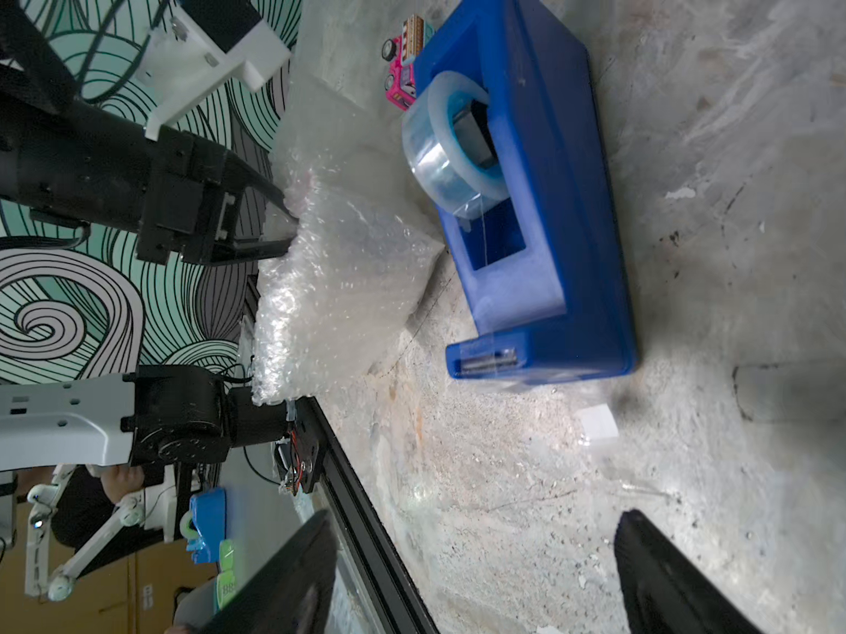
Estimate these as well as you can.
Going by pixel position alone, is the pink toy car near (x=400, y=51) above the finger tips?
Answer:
yes
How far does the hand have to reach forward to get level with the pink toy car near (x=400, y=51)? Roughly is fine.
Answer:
253 millimetres
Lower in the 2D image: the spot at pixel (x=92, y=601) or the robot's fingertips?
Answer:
the spot at pixel (x=92, y=601)
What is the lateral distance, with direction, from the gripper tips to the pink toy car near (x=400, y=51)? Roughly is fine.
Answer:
left: 51 millimetres
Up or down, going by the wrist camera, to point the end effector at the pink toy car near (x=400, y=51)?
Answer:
up
